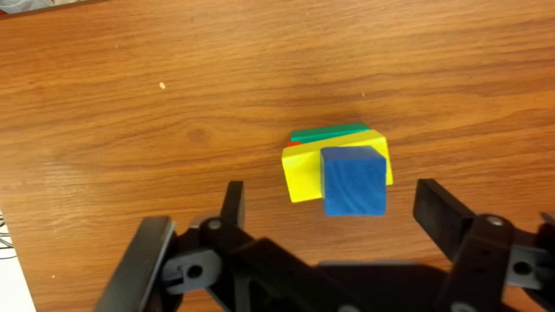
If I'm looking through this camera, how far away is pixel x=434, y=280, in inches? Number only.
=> 3.6
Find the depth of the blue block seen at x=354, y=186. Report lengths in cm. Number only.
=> 17.0
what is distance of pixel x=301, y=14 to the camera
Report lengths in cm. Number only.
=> 24.9
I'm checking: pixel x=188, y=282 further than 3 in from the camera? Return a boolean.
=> true
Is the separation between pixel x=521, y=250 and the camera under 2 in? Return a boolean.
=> false
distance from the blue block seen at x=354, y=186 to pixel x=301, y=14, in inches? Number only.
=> 6.0
